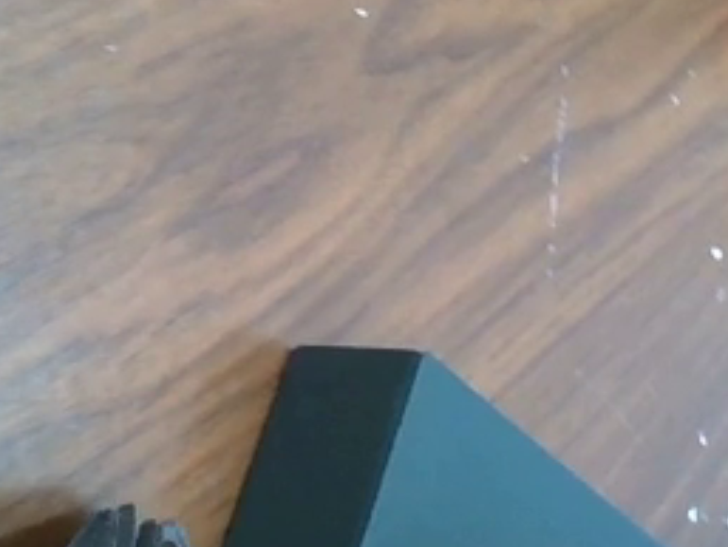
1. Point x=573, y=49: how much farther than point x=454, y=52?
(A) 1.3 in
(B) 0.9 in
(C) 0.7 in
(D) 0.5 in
A
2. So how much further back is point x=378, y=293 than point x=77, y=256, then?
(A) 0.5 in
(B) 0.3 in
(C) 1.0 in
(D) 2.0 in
D
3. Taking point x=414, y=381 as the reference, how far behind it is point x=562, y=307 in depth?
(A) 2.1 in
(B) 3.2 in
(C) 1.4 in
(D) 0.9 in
B
